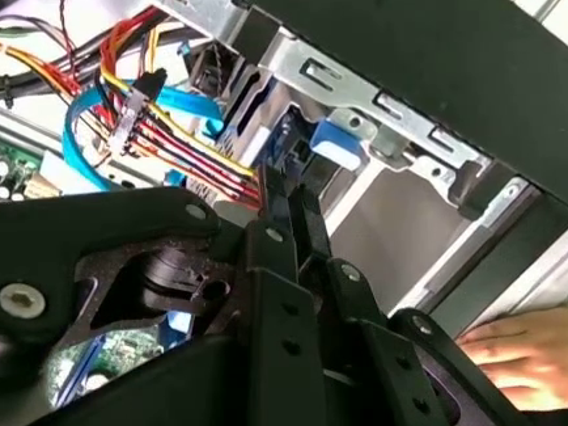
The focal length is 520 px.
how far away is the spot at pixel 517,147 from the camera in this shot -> 167 millimetres.
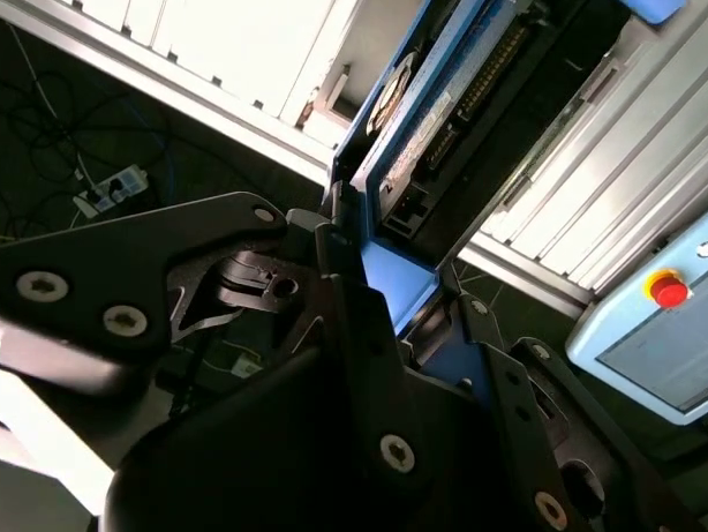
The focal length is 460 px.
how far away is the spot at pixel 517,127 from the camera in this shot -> 117 millimetres.
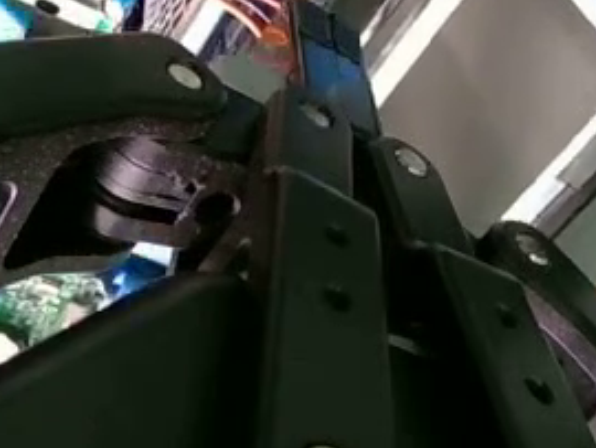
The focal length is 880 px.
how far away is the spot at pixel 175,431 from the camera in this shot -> 74 millimetres.
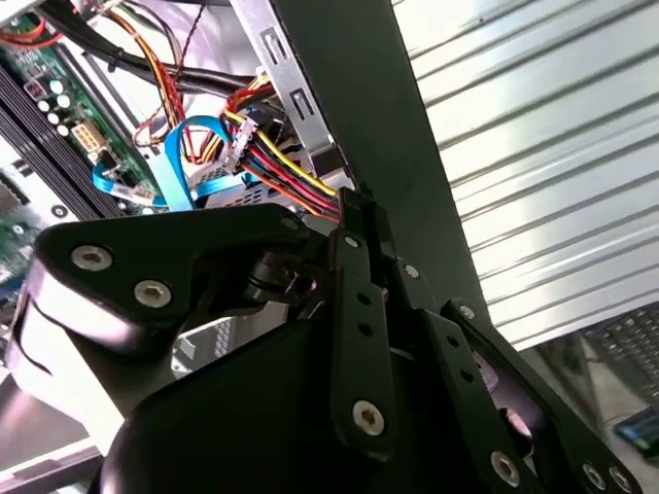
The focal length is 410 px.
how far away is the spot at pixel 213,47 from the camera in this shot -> 290 millimetres.
